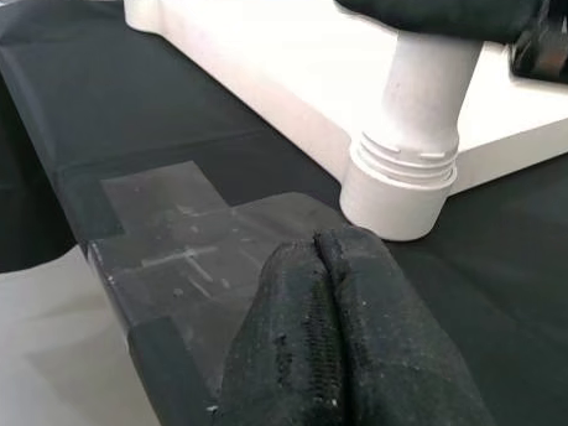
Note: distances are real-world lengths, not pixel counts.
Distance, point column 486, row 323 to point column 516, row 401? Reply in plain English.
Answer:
Straight-line distance, point column 486, row 323 to point column 516, row 401: 3.7 cm.
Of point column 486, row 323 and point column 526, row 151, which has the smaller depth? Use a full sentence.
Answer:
Measured from the camera, the closer of point column 486, row 323 and point column 526, row 151 is point column 486, row 323.
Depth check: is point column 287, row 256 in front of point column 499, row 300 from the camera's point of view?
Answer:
Yep.
